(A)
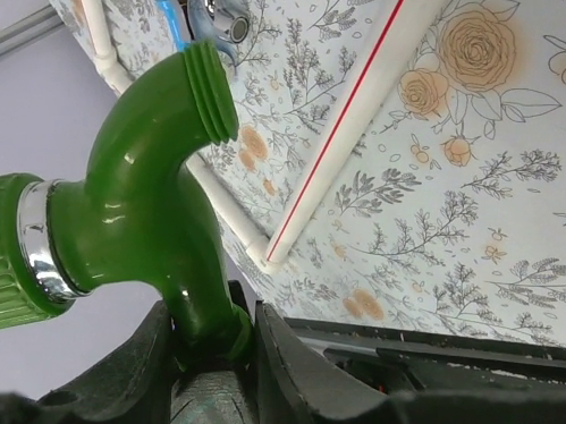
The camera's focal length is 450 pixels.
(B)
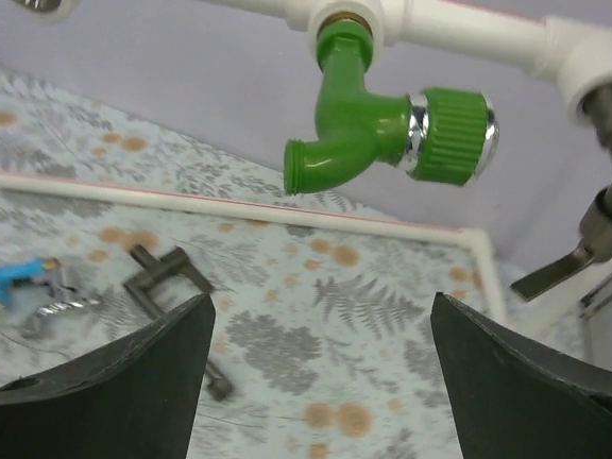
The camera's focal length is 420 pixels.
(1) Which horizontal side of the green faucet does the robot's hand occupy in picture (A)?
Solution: right
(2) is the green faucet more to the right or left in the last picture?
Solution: right
